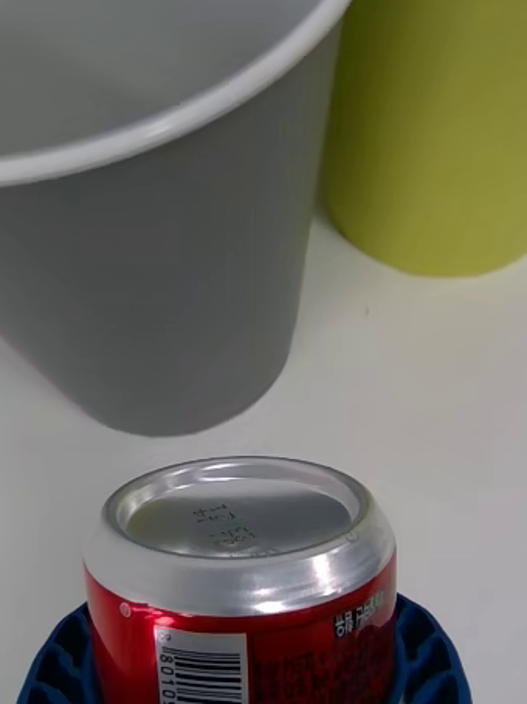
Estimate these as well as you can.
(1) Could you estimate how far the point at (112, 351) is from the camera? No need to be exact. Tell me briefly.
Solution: 0.26 m, roughly.
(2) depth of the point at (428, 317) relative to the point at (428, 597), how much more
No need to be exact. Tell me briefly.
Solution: Something like 0.09 m.
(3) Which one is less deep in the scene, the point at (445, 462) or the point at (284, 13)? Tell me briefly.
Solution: Looks like the point at (284, 13).
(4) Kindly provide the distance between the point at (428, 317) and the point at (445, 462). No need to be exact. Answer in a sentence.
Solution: That's roughly 0.10 m.
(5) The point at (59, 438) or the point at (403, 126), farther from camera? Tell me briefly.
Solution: Probably the point at (59, 438).
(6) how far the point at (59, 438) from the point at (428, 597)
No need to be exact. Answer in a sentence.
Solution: I'd say 0.23 m.
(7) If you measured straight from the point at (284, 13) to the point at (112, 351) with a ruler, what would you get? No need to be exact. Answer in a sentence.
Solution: I get 0.16 m.
